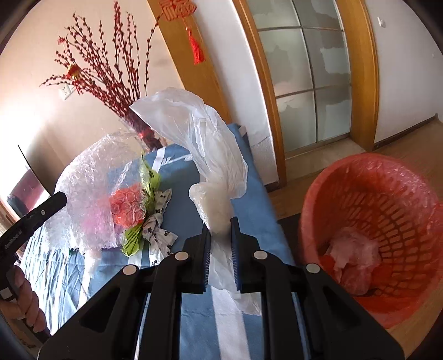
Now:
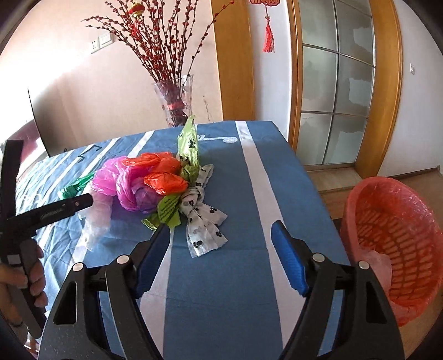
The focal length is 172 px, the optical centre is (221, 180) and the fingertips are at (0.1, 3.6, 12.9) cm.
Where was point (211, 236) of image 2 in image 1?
[163, 256]
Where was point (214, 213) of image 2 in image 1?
[167, 235]
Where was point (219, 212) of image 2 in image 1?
[171, 234]
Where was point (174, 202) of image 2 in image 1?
[137, 232]
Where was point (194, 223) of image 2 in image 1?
[152, 246]
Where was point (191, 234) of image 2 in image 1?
[150, 255]
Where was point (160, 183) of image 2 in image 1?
[123, 219]
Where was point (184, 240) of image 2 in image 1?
[148, 260]
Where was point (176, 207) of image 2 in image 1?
[138, 236]
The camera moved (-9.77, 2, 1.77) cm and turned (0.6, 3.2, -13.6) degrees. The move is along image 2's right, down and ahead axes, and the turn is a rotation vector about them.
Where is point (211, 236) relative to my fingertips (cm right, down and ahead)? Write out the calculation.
In image 1: (163, 256)
Lens distortion: too large to triangulate
Estimated depth ≈ 17.9 cm
Right of the camera ≈ -1.0 cm
Down from the camera ≈ 6.1 cm
From the fingertips = (right, down, depth) - fingertips = (-1.0, 6.1, 17.9) - (0.1, 3.6, 12.9) = (-1.1, 2.5, 5.0) cm
Between the fingers? no
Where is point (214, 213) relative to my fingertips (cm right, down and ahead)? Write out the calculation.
In image 1: (167, 235)
Lens distortion: too large to triangulate
Estimated depth ≈ 20.3 cm
Right of the camera = (x - centre x) * depth / focal length = (214 - 221) * 20.3 / 172 = -0.8 cm
Down from the camera = (y - centre y) * depth / focal length = (213 - 180) * 20.3 / 172 = 3.9 cm
From the fingertips = (right, down, depth) - fingertips = (-0.8, 3.9, 20.3) - (0.1, 3.6, 12.9) = (-0.9, 0.3, 7.4) cm
Between the fingers? no
